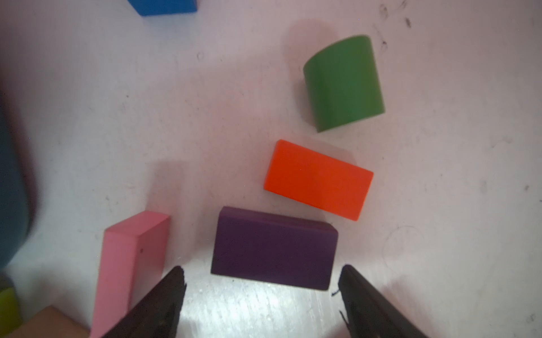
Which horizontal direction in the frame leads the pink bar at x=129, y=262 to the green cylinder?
right
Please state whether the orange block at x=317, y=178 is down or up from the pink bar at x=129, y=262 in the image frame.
up
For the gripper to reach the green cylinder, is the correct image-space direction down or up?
up
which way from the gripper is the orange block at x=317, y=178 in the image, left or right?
right
